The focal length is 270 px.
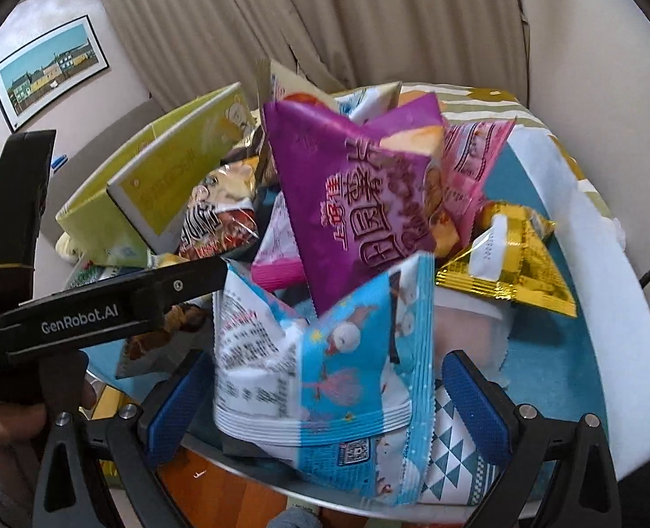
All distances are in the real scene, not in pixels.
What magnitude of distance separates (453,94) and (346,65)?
0.606 m

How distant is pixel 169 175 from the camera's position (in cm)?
28.6

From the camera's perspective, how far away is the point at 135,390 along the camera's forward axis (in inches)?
7.59

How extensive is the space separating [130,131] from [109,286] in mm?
1794

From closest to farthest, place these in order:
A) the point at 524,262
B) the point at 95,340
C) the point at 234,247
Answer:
1. the point at 95,340
2. the point at 524,262
3. the point at 234,247

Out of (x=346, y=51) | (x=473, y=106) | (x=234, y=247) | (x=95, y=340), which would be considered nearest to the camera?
(x=95, y=340)

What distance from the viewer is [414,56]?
1.055 m

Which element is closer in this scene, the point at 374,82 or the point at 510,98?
the point at 510,98

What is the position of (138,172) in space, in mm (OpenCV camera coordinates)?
(-209, -106, 240)

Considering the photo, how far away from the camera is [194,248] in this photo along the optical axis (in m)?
0.235

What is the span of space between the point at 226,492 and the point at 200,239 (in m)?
1.024

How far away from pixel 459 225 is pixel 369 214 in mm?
93

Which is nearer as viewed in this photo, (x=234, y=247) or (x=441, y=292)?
(x=441, y=292)

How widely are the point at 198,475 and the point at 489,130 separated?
4.204 ft

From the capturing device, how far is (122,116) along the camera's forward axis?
1.141m

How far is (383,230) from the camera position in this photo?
0.468 ft

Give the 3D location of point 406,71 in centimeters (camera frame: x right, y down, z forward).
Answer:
(43.3, -103.0, 113.2)

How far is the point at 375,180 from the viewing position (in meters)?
0.134

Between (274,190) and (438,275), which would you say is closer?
(438,275)

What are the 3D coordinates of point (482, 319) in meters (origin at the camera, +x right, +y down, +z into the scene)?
(0.096, 0.033, 0.142)

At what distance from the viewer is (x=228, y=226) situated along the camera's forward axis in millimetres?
232

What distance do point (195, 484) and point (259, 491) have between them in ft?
0.987

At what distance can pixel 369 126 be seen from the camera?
16.3 centimetres
